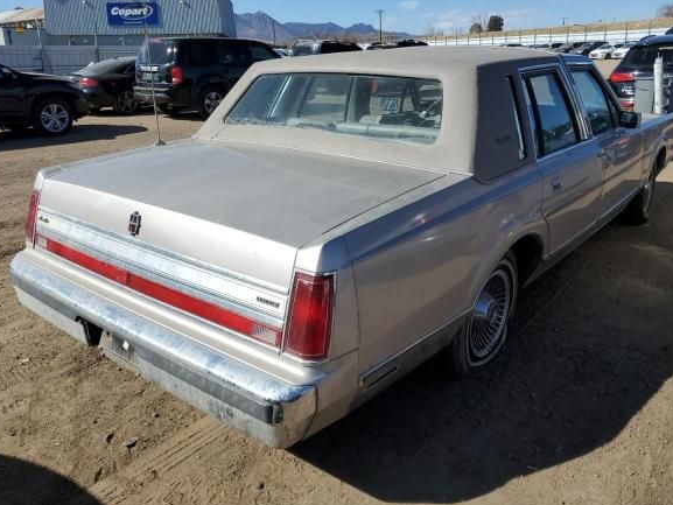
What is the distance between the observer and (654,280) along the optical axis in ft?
15.1

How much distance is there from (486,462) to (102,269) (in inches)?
75.6

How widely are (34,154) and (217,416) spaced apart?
886cm

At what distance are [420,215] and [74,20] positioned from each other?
4537cm

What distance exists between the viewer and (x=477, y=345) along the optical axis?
3.35 meters

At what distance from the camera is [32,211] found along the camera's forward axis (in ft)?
10.4

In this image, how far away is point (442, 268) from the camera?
2.57 m

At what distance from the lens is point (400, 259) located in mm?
2329

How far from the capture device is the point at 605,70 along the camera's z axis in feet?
92.3

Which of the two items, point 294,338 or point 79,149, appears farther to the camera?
point 79,149

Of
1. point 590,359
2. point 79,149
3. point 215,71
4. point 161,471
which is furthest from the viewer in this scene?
point 215,71

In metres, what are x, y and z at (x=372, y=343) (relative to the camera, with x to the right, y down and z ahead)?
(0.14, 0.34, 2.29)

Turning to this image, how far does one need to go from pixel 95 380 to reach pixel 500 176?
2.40 metres

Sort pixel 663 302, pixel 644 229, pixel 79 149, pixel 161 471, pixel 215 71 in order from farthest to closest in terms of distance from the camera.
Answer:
pixel 215 71, pixel 79 149, pixel 644 229, pixel 663 302, pixel 161 471

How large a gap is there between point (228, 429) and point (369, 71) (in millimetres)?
2066

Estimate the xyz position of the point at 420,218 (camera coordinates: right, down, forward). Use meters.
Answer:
(0.34, -0.14, 2.45)

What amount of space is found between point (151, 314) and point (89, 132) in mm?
10806

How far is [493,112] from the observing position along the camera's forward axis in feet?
10.1

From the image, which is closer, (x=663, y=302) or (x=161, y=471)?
(x=161, y=471)

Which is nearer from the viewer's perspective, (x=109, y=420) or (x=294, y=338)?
(x=294, y=338)

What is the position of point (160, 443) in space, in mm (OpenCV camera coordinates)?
(-811, 881, 2815)

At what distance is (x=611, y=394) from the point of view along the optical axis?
3.15 meters

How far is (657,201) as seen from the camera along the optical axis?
268 inches
